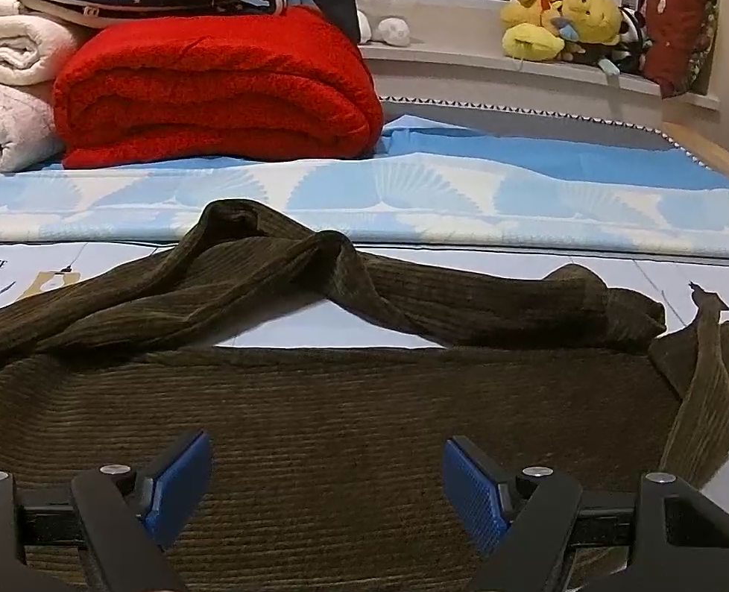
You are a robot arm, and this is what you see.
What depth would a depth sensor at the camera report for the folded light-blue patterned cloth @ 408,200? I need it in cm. Around 78.8 centimetres.
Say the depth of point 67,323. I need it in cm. Around 44.2 centimetres.
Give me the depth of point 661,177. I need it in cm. Around 100.2 centimetres.
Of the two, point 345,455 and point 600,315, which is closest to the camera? Point 345,455.
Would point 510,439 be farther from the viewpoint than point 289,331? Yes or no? No.
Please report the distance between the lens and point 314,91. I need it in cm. Around 83.8 centimetres.
